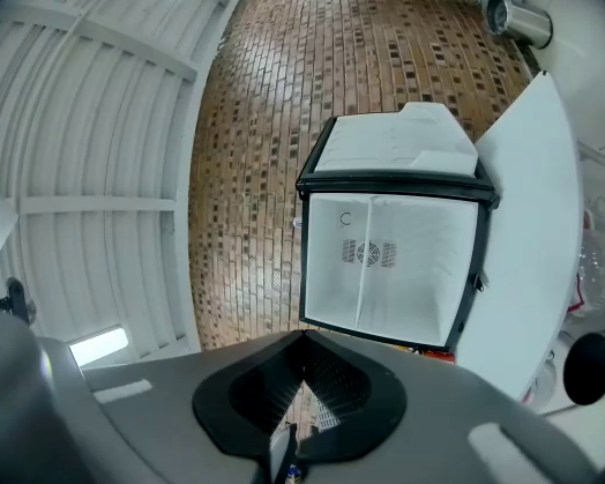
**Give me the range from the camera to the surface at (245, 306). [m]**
Around 1.118 metres.

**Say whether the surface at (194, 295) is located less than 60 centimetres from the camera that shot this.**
no

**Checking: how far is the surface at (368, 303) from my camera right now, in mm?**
Looks like 597 millimetres.

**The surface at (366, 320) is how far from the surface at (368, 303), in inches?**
4.4 inches or so.

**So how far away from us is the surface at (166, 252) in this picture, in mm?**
Its depth is about 1603 millimetres.

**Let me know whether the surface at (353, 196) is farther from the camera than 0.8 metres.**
no

